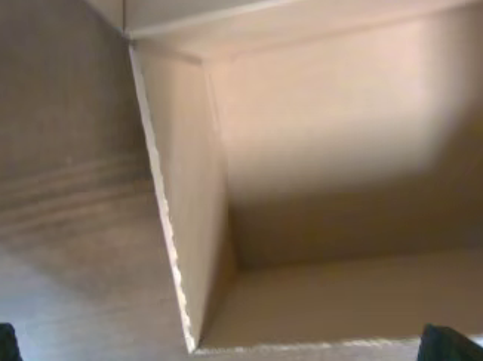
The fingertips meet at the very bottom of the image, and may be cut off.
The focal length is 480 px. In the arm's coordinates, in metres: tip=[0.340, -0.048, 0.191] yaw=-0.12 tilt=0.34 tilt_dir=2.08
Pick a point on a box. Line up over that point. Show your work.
Box: pixel (421, 99)
Where the gripper would land: (295, 181)
Gap right in the image ≈ 0.069 m
Gap up in the image ≈ 0.049 m
Image right, in the arm's axes = (cos(yaw), sin(yaw)) = (cos(-0.12), sin(-0.12)) = (0.993, -0.120)
Image up, in the arm's axes = (-sin(yaw), cos(yaw)) = (0.120, 0.993)
Move = gap right × image right + gap up × image up = 0.069 × (0.993, -0.120) + 0.049 × (0.120, 0.993) = (0.074, 0.040) m
Target = tip + move = (0.340, -0.048) + (0.074, 0.040) = (0.414, -0.008) m
Length of the move = √(0.074² + 0.040²) = 0.084 m
Lined up to begin with (within 0.02 m)? 0.084 ≥ 0.02, so no
